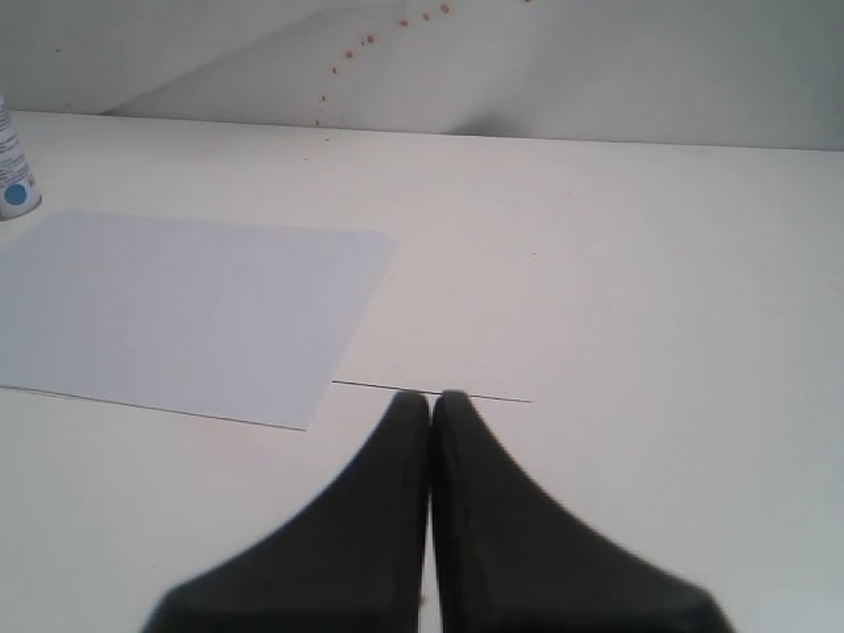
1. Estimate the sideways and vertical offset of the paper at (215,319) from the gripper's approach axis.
In the gripper's own frame, pointing the fingers straight at the paper at (215,319) calls for a shift of 135 mm left and 97 mm down.
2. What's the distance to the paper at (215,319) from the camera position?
The camera sees the paper at (215,319) at a depth of 433 mm.
